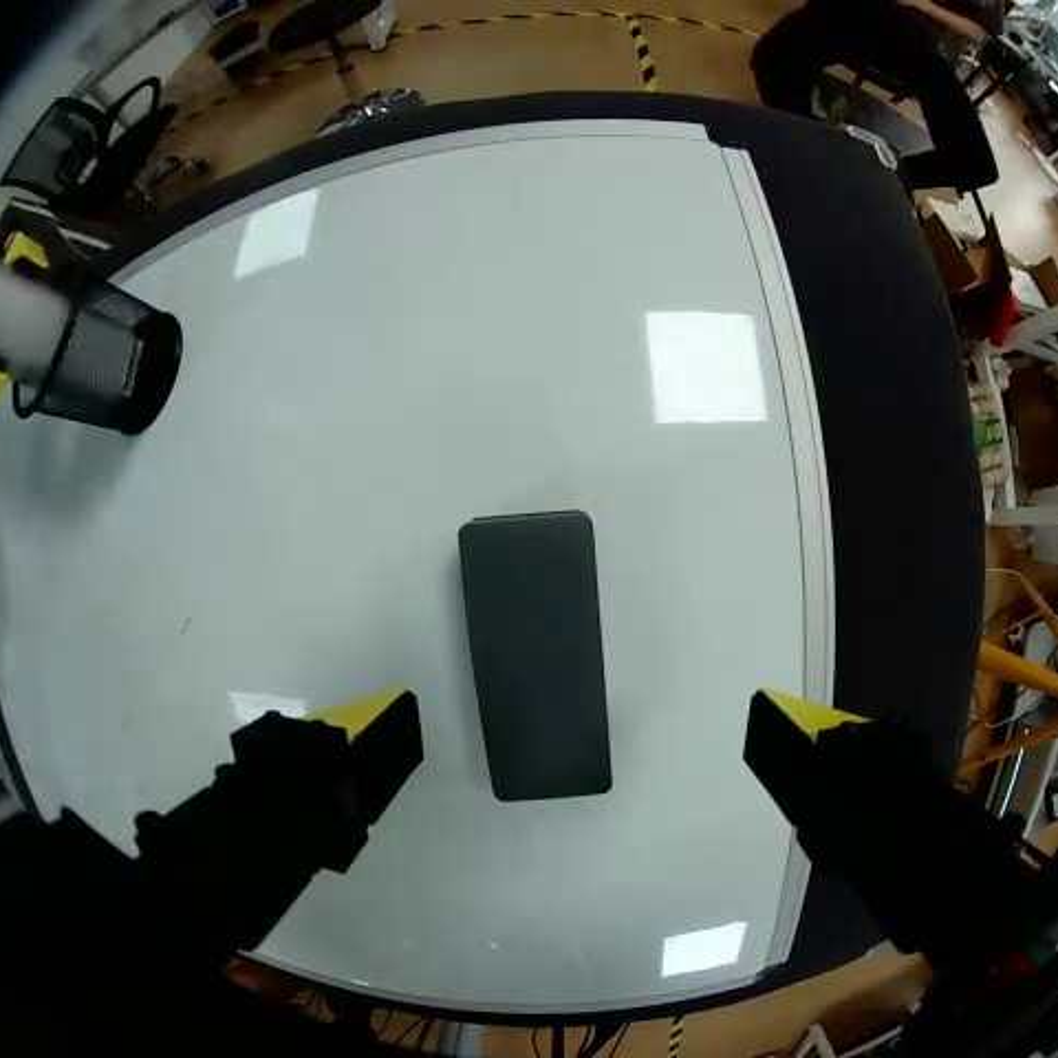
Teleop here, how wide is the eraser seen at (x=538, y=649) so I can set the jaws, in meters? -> 0.046 m
